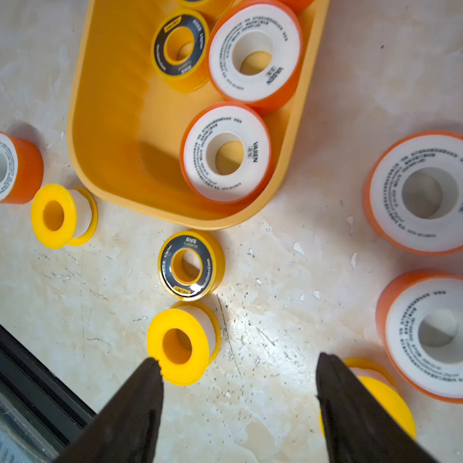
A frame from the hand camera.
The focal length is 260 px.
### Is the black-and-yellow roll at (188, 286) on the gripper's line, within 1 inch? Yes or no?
No

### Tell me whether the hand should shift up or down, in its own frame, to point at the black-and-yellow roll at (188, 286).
Down

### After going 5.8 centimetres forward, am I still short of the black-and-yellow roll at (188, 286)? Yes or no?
Yes

